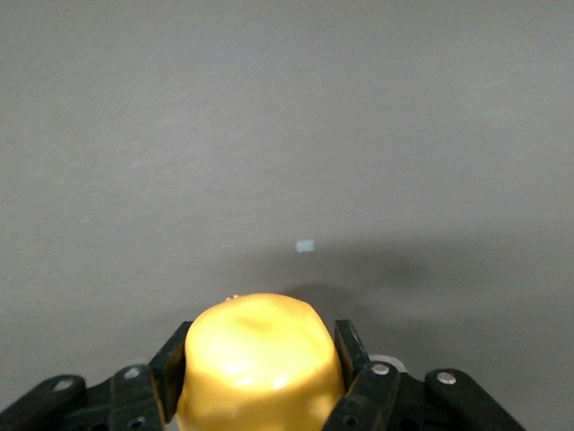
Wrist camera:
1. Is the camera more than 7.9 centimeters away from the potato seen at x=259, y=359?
Yes.
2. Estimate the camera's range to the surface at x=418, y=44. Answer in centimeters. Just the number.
19.6
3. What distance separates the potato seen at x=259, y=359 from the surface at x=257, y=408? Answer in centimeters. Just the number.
1.5
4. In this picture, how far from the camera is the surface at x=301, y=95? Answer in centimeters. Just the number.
19.7
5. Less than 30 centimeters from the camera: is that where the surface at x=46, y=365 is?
Yes.
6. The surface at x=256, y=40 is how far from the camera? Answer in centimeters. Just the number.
19.6
